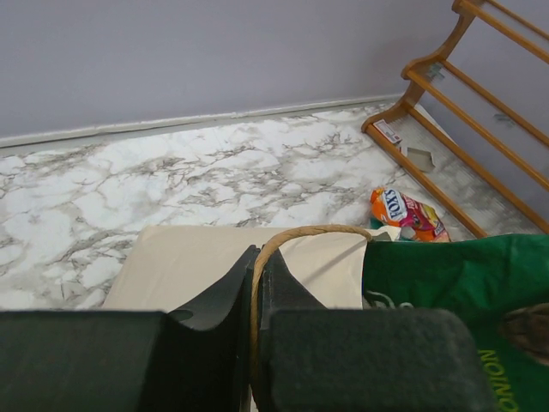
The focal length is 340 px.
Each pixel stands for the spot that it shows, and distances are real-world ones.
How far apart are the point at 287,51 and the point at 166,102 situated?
10.12 inches

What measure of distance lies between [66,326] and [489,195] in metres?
0.88

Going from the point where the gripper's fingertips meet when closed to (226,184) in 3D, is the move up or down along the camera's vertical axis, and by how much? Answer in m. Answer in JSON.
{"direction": "up", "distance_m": 0.065}

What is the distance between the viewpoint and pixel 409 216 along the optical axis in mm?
573

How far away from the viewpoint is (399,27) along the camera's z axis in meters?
0.73

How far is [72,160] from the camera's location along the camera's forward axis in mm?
561

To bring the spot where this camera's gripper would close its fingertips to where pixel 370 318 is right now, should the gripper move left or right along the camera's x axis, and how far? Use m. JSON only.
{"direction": "right", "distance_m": 0.016}

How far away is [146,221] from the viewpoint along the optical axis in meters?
0.53

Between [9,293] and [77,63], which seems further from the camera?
[77,63]

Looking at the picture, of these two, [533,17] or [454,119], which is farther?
[454,119]

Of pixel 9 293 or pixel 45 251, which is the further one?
pixel 45 251

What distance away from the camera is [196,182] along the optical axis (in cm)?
59.6

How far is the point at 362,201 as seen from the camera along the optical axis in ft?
2.17

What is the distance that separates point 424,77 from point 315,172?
310 millimetres

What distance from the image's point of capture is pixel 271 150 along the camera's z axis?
0.68 meters

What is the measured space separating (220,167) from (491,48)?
0.64 m

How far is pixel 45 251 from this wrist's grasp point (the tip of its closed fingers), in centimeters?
45.1

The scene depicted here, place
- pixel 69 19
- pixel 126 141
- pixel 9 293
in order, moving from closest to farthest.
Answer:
pixel 9 293
pixel 69 19
pixel 126 141

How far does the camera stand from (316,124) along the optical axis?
2.515ft

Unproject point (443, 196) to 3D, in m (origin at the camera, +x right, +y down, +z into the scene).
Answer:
(0.339, -0.030, 0.686)

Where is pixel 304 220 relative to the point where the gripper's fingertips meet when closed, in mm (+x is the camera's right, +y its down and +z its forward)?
(54, -1, 452)

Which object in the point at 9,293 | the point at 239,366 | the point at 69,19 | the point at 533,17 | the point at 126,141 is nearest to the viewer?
the point at 239,366

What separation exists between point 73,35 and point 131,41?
7.9cm

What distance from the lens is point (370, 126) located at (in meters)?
0.77

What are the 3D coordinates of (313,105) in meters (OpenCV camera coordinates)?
(0.085, -0.251, 0.800)

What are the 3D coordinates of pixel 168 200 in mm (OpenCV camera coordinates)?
(-182, -17, 561)

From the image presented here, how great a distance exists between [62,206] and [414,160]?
2.269 ft
